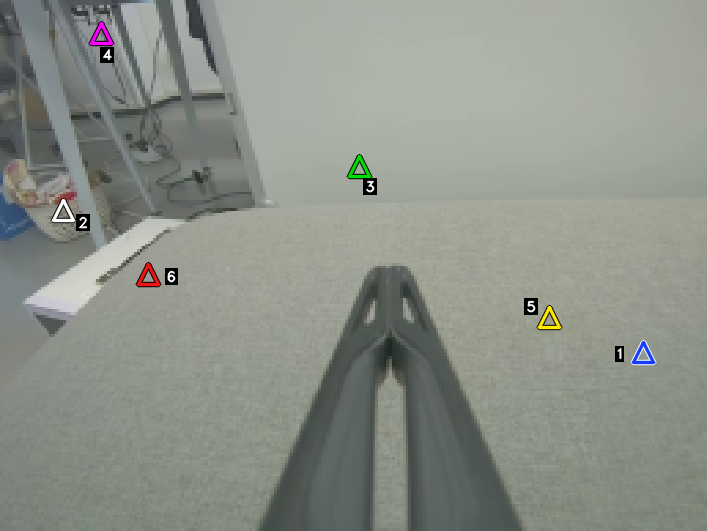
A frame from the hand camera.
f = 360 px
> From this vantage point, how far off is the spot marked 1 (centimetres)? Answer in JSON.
{"result_cm": 23.4}
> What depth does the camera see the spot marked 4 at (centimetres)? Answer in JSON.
{"result_cm": 212.9}
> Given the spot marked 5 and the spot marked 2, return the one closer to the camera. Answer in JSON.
{"result": "spot marked 5"}
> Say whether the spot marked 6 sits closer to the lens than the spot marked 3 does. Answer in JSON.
{"result": true}
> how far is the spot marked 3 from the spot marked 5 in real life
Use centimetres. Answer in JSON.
{"result_cm": 49.4}
